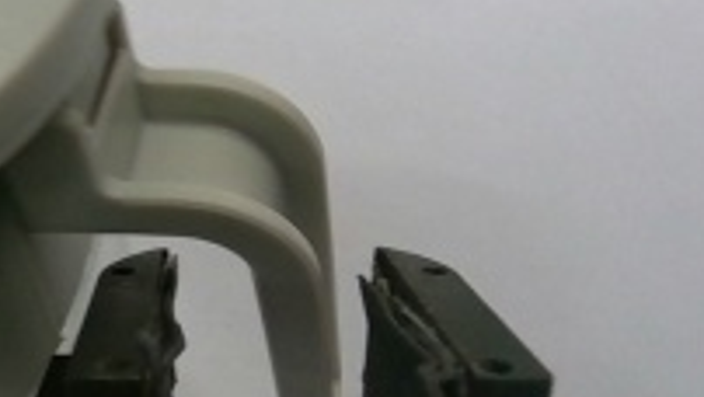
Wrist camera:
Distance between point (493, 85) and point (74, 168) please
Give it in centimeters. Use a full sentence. Taking depth into account, point (493, 85) and point (74, 168) are 17.7 centimeters apart.
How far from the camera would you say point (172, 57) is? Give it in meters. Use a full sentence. Along the camera's viewing axis, point (172, 57) is 0.251 meters out.
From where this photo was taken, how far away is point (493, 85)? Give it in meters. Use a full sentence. In this image, the depth of point (493, 85) is roughly 0.244 meters.
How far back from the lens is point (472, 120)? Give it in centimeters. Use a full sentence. The range from the camera to point (472, 120) is 23.3 centimeters.
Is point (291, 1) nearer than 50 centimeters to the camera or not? yes
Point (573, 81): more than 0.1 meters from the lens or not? yes
